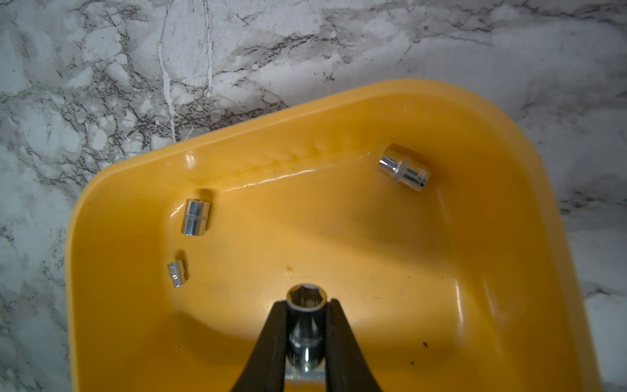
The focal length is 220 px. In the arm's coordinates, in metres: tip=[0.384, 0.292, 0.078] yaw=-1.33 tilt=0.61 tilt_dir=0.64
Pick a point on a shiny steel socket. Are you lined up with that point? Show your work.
Shiny steel socket: pixel (306, 331)
Spot straight below the gripper: (308, 316)
Gap right in the image ≈ 0.004 m
Gap up in the image ≈ 0.003 m
Image right, in the arm's axes = (cos(yaw), sin(yaw)) = (cos(-1.33), sin(-1.33)) = (0.238, -0.971)
Image up, in the arm's axes = (-sin(yaw), cos(yaw)) = (0.971, 0.238)
Move = gap right * image right + gap up * image up = 0.004 * (0.238, -0.971) + 0.003 * (0.971, 0.238) = (0.004, -0.003) m
Target = tip + move = (0.384, 0.292) + (0.004, -0.003) = (0.388, 0.289) m
Length of the move = sqrt(0.004^2 + (-0.003)^2) = 0.005 m
Lined up (within 0.02 m)? 0.005 < 0.02, so yes
